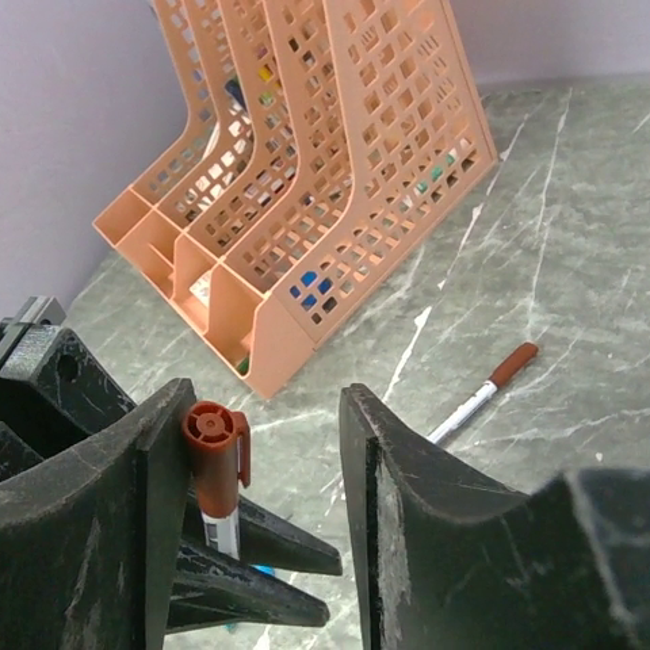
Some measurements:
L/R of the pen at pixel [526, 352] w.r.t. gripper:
right
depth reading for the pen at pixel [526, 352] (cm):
43.4
